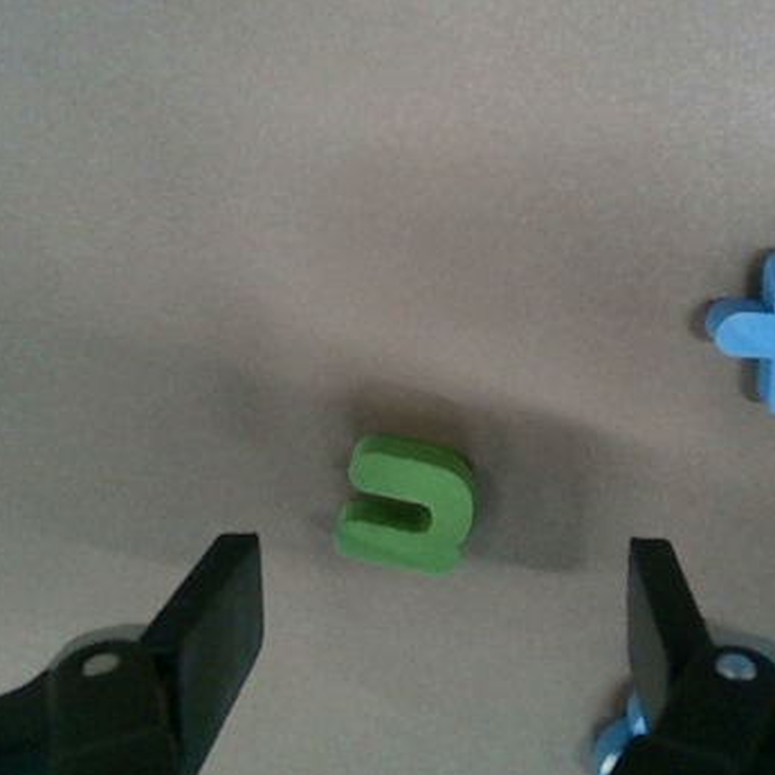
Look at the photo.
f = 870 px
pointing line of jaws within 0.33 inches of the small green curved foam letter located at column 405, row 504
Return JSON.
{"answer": false}
